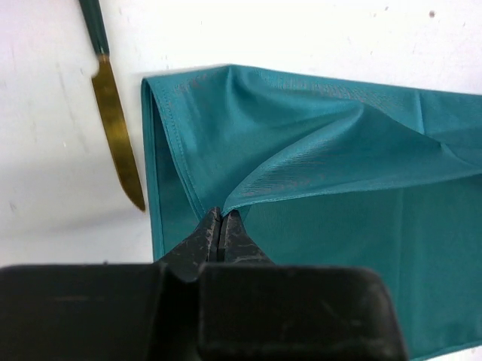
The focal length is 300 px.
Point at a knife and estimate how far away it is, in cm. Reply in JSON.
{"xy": [109, 105], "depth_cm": 21.4}
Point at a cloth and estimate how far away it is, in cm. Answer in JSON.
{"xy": [347, 173], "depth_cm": 21.3}
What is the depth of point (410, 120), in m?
0.27
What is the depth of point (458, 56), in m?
0.31
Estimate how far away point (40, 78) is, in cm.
20.1
